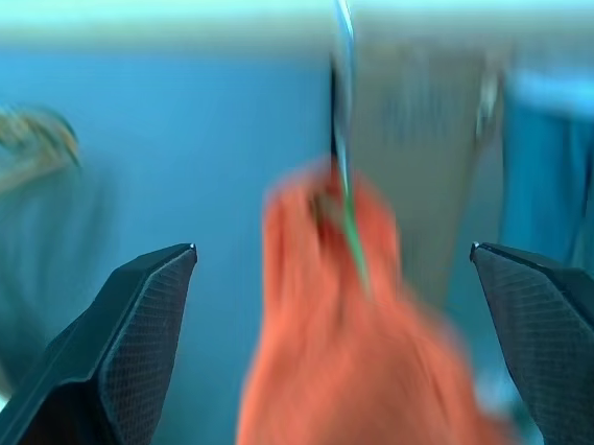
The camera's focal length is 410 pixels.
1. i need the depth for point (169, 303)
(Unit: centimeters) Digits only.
8.9
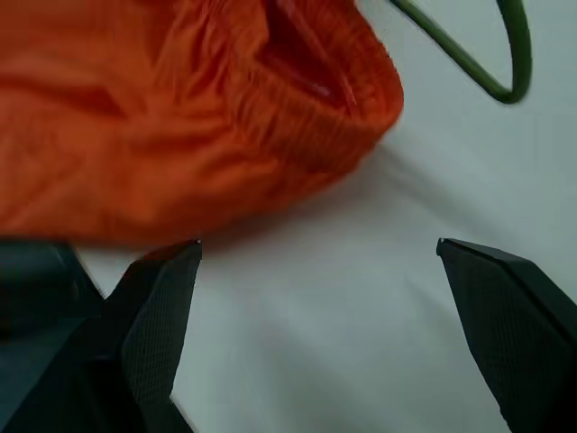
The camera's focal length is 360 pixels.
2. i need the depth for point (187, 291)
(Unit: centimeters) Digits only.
8.8
